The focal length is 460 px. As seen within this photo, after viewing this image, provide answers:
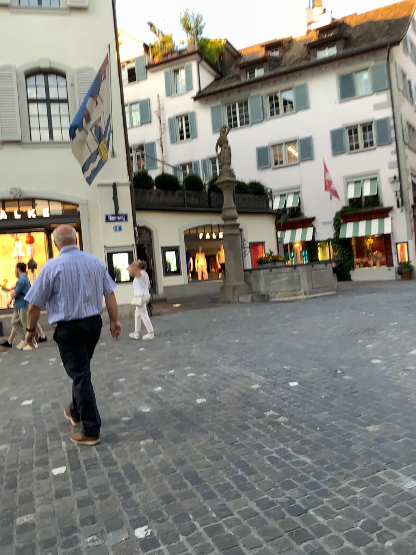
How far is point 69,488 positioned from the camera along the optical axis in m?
2.86

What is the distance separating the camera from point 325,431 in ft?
11.0

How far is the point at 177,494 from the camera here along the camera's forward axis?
267 cm

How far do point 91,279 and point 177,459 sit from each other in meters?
1.47

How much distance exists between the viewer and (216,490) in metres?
2.68

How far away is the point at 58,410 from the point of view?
4484 millimetres

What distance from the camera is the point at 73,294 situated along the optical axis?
3.53 meters

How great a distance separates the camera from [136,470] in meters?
3.01

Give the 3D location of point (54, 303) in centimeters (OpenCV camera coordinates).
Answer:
(-117, 24, 352)

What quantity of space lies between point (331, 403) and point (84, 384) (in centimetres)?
206

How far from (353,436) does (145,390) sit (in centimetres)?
229

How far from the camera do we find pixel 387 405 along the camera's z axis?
3.79 meters

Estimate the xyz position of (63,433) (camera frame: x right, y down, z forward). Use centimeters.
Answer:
(-120, 135, 384)

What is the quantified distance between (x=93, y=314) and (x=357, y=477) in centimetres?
215

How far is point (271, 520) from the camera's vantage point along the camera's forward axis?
236cm

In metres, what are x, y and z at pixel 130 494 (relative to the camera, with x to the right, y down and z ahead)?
(-0.45, 1.31, 2.72)
